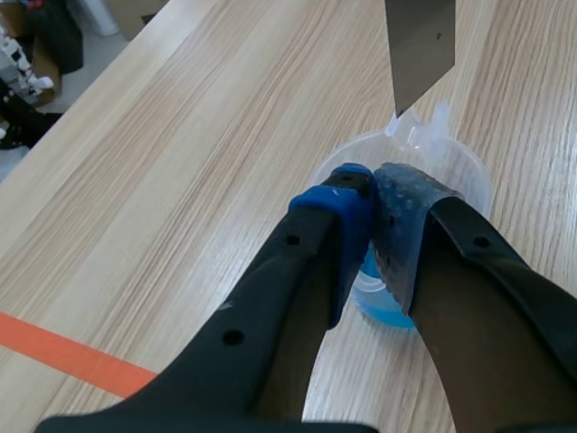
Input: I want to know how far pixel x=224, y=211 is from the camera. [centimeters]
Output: about 38.9 centimeters
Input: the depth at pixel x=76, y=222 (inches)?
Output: about 16.7 inches
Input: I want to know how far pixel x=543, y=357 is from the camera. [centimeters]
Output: about 6.8 centimeters
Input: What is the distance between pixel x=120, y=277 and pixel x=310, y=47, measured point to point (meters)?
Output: about 0.285 meters
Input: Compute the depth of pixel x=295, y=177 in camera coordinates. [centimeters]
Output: about 39.2 centimeters
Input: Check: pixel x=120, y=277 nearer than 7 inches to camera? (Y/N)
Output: N
